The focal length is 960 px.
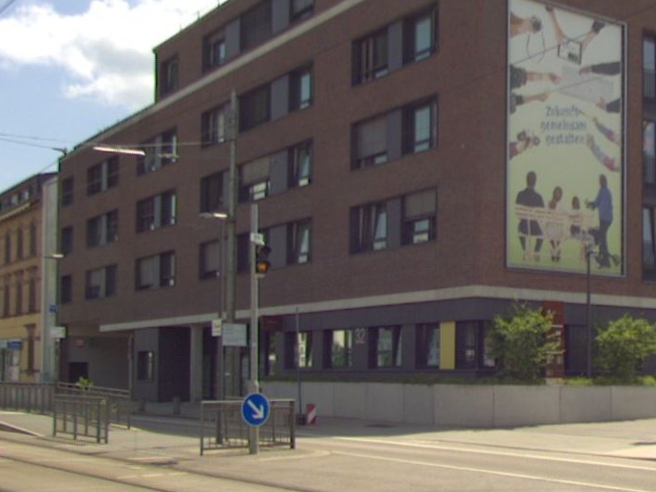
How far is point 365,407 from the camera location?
30.7 m

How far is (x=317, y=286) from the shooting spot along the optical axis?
117ft

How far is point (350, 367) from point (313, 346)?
2587 millimetres

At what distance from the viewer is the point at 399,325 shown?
31.4m

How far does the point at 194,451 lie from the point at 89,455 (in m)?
1.93

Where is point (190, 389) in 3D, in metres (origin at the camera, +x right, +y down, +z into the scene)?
(-6.28, 6.46, 45.18)

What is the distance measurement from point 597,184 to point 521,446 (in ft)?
41.9

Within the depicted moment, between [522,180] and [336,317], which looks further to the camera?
[336,317]

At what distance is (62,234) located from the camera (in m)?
61.8

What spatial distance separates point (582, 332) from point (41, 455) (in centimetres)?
1646

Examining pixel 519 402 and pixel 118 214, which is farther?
pixel 118 214

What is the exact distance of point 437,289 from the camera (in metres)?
29.7

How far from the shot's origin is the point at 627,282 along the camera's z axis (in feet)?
102

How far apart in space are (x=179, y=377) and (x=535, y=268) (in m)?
24.4

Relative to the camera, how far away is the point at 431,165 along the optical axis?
30575 millimetres

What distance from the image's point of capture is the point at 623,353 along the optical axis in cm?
2841

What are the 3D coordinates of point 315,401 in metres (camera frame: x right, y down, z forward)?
(-0.39, 5.26, 33.25)

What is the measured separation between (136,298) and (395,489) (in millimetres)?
39992

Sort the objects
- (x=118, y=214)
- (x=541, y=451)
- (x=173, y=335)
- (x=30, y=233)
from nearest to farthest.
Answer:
(x=541, y=451) < (x=173, y=335) < (x=118, y=214) < (x=30, y=233)

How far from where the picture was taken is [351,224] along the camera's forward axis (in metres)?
34.3

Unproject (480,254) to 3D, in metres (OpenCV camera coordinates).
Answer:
(4.59, 0.22, 28.49)

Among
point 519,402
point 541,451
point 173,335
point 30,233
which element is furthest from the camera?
point 30,233

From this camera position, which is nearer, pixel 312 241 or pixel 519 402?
pixel 519 402
